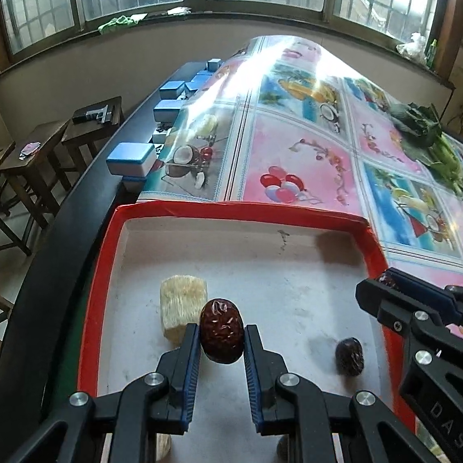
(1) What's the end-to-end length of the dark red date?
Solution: Maybe 3.2 cm.
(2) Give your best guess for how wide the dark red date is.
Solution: Something like 2.1 cm.
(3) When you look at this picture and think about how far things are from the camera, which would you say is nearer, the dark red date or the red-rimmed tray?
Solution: The dark red date is closer.
